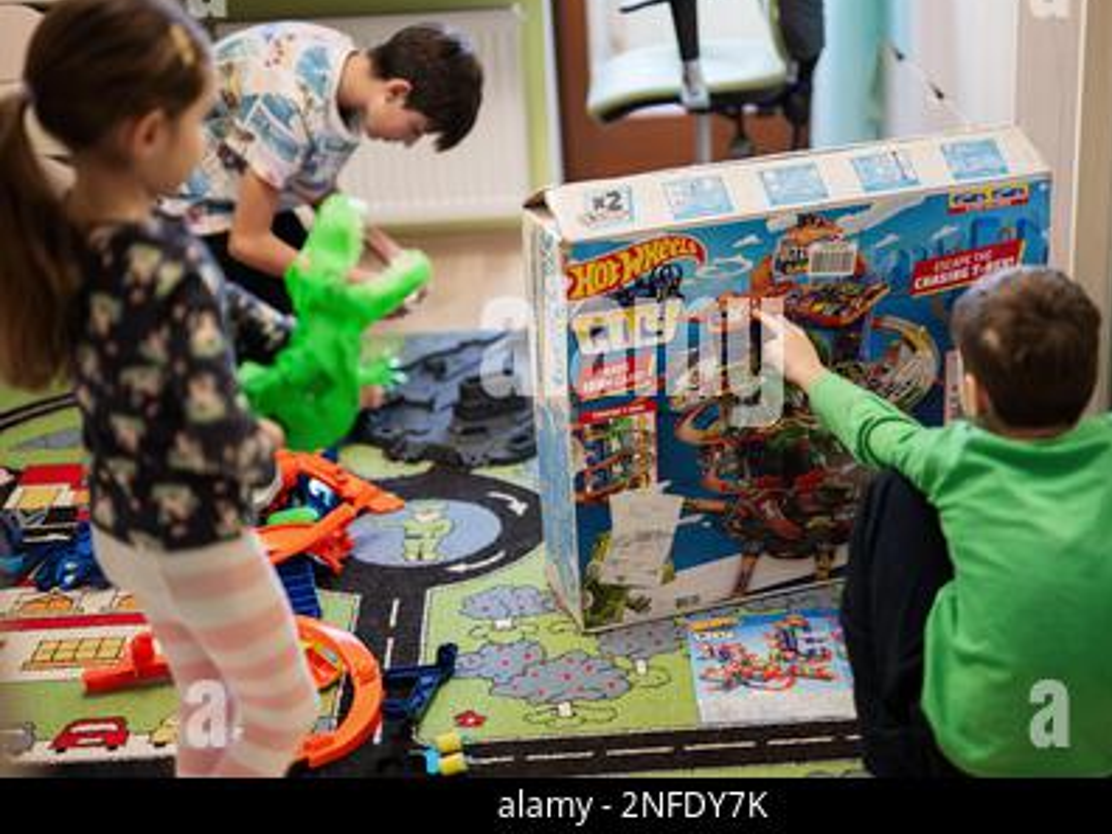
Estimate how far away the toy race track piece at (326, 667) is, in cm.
222.1
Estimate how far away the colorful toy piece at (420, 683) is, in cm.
220.1
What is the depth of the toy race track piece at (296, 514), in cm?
256.8
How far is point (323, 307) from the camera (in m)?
1.65
